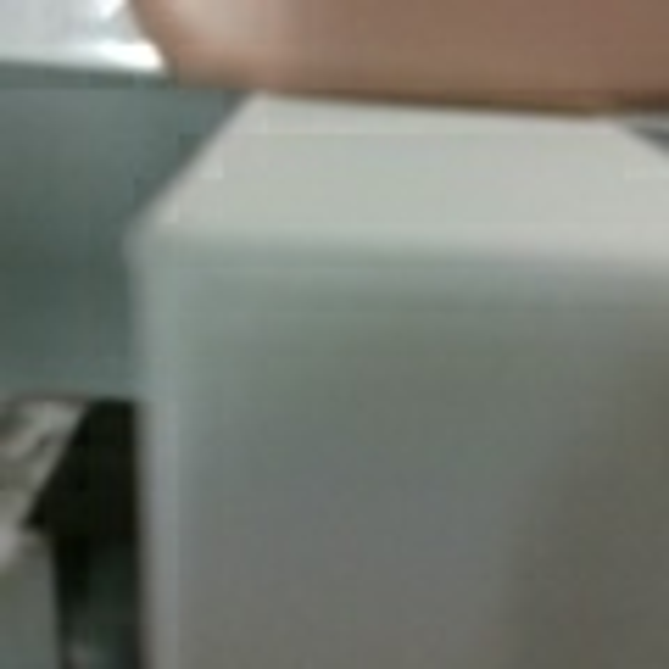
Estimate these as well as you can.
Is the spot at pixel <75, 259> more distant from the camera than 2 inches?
yes
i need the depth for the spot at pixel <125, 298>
I'd estimate 4.4 inches.
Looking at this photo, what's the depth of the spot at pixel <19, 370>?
That's 4.5 inches.
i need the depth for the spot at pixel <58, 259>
Maybe 4.4 inches.
